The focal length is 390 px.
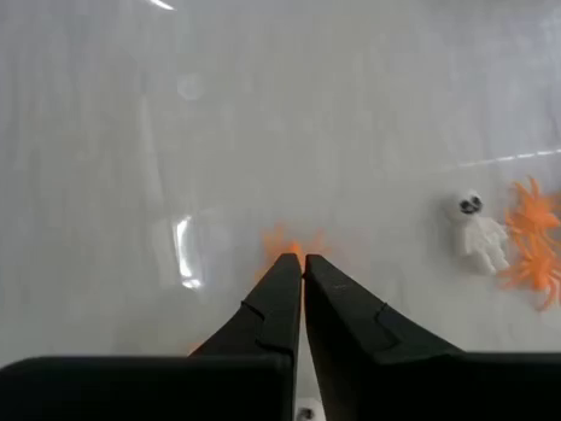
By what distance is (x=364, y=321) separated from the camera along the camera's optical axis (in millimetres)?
69

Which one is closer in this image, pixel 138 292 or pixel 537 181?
pixel 138 292

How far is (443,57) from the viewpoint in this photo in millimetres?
176

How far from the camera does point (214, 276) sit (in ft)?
0.496

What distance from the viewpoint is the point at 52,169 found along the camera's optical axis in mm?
153

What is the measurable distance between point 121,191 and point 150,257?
2.9cm

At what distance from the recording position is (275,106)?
16.5cm

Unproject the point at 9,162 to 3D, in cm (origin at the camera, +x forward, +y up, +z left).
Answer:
(15.2, 1.9, 10.8)

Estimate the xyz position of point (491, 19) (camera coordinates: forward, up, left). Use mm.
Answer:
(182, 88, -98)

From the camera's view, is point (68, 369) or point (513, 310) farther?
point (513, 310)

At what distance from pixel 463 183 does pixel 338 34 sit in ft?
0.278

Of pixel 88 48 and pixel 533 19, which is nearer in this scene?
pixel 88 48

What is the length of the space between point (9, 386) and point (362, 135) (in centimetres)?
15.3

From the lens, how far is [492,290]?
0.524 ft

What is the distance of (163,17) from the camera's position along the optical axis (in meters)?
0.168

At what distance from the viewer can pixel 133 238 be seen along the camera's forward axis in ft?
0.495

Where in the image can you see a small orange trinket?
[292,246]

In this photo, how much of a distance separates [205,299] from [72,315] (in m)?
0.050
